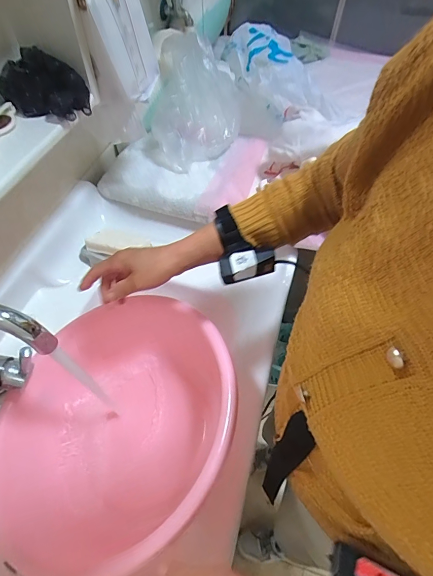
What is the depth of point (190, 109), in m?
0.621
